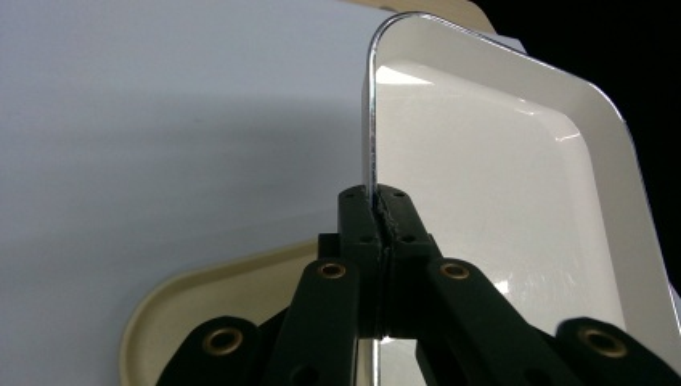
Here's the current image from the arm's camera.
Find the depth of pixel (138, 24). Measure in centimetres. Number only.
23.3
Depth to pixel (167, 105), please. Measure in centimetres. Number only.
22.0
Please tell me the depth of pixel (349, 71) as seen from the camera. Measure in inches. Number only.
12.5
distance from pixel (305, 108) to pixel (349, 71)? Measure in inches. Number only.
2.8
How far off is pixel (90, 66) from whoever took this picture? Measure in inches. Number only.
8.1
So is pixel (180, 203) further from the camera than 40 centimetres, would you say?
No
